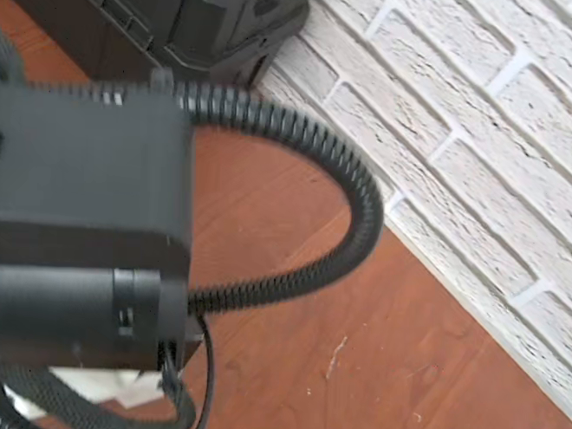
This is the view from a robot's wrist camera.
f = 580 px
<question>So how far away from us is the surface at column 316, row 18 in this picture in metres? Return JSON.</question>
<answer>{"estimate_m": 0.689}</answer>
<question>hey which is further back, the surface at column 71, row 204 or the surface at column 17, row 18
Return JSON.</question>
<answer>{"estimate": "surface at column 17, row 18"}</answer>
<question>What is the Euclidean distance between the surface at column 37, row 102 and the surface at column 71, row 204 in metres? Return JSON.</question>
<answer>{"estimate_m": 0.026}</answer>
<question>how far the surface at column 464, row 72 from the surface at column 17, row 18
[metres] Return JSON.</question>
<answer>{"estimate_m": 0.459}</answer>
